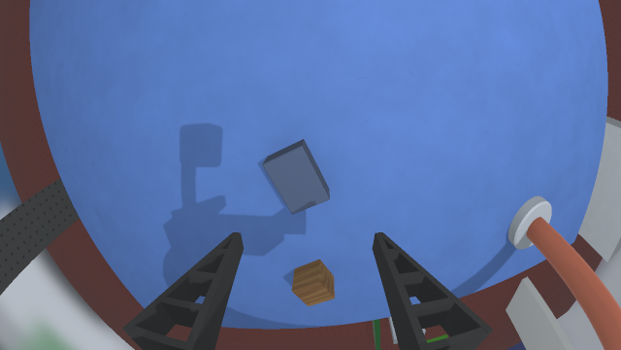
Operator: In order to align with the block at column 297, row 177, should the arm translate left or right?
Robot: Left
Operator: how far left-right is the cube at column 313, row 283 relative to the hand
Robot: Right by 6 mm
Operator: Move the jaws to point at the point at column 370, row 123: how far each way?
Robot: Right by 59 mm and up by 45 mm
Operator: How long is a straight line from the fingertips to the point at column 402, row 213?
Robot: About 168 mm
